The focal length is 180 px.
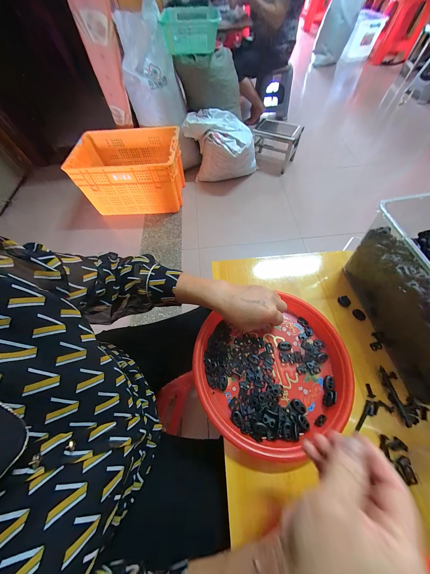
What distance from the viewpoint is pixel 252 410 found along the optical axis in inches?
10.70

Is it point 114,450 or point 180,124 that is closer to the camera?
point 114,450

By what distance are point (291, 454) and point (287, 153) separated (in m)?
1.692

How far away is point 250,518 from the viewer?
0.731 feet

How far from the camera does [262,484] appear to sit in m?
0.242

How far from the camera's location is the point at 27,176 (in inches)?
54.55

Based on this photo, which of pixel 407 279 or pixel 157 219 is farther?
pixel 157 219

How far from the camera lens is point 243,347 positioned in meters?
0.318

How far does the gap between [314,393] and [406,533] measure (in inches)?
6.64

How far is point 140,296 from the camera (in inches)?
12.09

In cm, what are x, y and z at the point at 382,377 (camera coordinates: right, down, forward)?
(26.5, 14.2, 28.8)

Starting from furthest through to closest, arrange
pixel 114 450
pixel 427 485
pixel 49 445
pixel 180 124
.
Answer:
pixel 180 124 → pixel 427 485 → pixel 114 450 → pixel 49 445

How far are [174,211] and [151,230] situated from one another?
196 mm

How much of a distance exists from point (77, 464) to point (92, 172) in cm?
118.6

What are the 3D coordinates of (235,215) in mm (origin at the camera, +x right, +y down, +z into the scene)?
(211, -723, 1832)

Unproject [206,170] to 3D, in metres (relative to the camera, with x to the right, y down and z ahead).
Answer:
(-0.059, -0.806, 1.262)

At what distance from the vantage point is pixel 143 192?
1047 millimetres

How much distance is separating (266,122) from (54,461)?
188.6 centimetres

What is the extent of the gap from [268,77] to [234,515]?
2.903m

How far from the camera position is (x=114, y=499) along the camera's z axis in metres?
0.180

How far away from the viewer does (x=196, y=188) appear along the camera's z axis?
1.356 metres

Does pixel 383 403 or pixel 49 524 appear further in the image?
pixel 383 403

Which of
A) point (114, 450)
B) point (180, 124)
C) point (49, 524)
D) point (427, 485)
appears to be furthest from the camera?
point (180, 124)
